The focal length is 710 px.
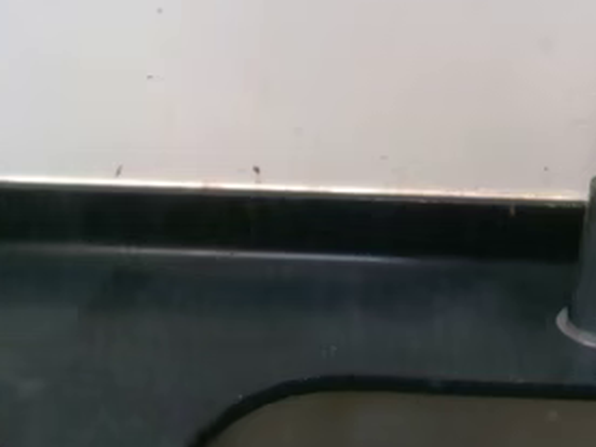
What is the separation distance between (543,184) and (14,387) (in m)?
0.36

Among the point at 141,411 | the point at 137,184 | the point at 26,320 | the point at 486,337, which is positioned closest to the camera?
the point at 141,411

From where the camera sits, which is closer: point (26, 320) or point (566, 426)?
point (566, 426)

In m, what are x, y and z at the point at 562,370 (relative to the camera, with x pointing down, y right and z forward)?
(0.082, 0.148, 0.383)

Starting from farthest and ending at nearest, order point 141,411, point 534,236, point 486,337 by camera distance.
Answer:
point 534,236
point 486,337
point 141,411

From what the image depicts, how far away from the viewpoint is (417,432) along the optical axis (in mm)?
391

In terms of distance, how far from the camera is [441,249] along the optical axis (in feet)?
1.63

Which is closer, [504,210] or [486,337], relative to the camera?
[486,337]

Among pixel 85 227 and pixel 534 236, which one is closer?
pixel 534 236

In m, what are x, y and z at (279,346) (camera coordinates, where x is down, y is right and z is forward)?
(0.072, -0.010, 0.415)

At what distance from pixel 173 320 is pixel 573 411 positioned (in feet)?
0.80

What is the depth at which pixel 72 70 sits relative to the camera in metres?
0.50

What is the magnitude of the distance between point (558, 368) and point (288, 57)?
25.9 centimetres

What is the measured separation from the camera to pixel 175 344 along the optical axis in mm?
422

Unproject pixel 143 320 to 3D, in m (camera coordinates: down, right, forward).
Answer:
(0.061, -0.095, 0.448)

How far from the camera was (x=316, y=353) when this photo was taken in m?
0.41

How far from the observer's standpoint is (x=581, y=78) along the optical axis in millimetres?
451

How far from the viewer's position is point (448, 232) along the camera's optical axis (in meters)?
0.49

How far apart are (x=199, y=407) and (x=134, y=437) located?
0.04 m

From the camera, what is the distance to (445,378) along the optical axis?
1.247 ft

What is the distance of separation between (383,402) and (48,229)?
28.8 centimetres

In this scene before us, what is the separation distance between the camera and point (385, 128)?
482mm

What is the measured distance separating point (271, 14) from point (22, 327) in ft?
0.82
